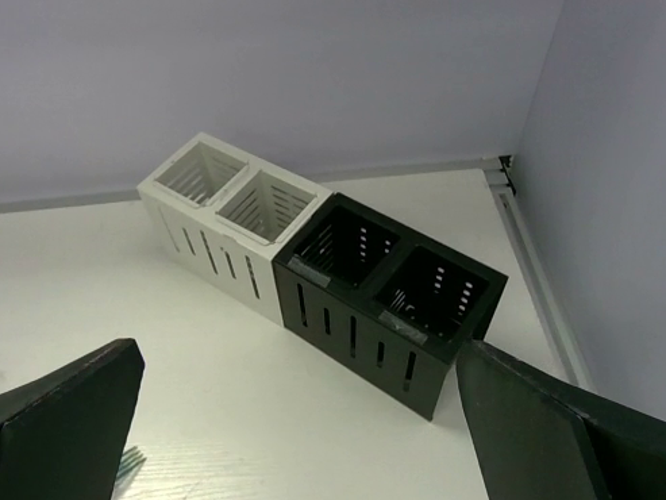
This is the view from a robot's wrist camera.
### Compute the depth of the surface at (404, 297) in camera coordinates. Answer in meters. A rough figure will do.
about 0.56 meters

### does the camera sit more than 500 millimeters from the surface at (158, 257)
yes

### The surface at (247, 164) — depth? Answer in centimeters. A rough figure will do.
about 58 centimeters

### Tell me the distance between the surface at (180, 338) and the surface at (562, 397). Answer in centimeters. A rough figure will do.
about 55 centimeters

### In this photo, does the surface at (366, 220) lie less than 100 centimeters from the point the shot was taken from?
yes

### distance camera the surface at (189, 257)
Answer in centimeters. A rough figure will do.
about 62 centimeters

